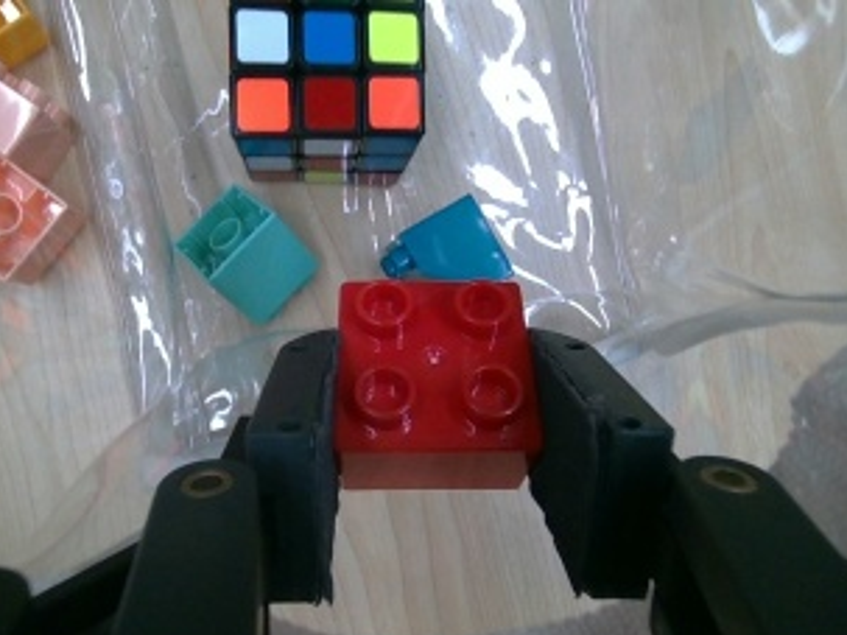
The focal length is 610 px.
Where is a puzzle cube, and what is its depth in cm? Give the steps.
Location: (328, 85)
Edges: (230, 92), (423, 92)
Apparent span = 423 - 230 = 193 px
Real span ≈ 5.4 cm
Depth = focal length * real span / apparent span = 610 * 5.4 / 193 = 17.1 cm
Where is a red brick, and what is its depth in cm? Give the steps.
Location: (434, 381)
Edges: (438, 281), (438, 488)
Apparent span = 488 - 281 = 207 px
Real span ≈ 3.5 cm
Depth = focal length * real span / apparent span = 610 * 3.5 / 207 = 10.3 cm
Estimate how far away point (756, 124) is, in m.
0.254
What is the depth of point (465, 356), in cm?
9.7
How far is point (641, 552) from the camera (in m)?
0.075
